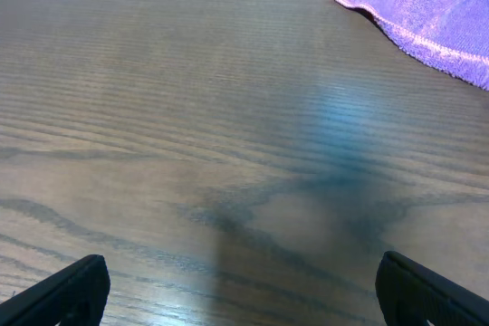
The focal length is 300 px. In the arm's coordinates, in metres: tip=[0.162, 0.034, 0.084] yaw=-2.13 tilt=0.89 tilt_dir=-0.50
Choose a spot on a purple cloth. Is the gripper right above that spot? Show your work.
Purple cloth: at (461, 35)
Spot straight below the gripper: (245, 282)
Offset right in the picture: about 0.183 m
Offset up in the picture: about 0.191 m
Picture right, in the arm's axes = (cos(yaw), sin(yaw)) = (cos(-2.13), sin(-2.13)) = (-0.531, -0.848)
Picture up, in the arm's axes = (-sin(yaw), cos(yaw)) = (0.848, -0.531)
Move = offset right * picture right + offset up * picture up = 0.183 * (-0.531, -0.848) + 0.191 * (0.848, -0.531) = (0.065, -0.257) m
Target = tip + move = (0.162, 0.034) + (0.065, -0.257) = (0.227, -0.223) m
Distance to move = sqrt(0.065^2 + (-0.257)^2) = 0.265 m
Lined up (within 0.02 m)? 0.265 >= 0.02, so no
